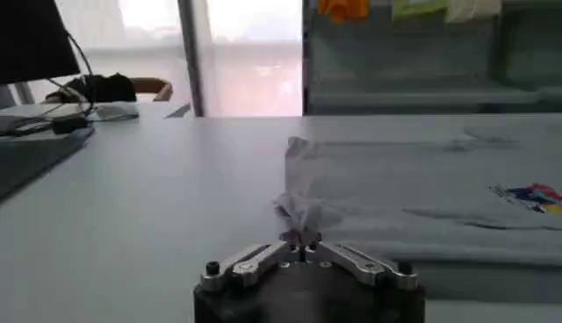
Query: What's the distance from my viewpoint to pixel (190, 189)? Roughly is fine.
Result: Close to 15 inches.
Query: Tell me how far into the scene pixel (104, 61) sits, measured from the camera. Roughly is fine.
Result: That's 73 inches.
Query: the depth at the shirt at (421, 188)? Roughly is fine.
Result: The shirt at (421, 188) sits about 14 inches away.
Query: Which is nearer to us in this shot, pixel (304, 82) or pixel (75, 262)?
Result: The closer one is pixel (75, 262).
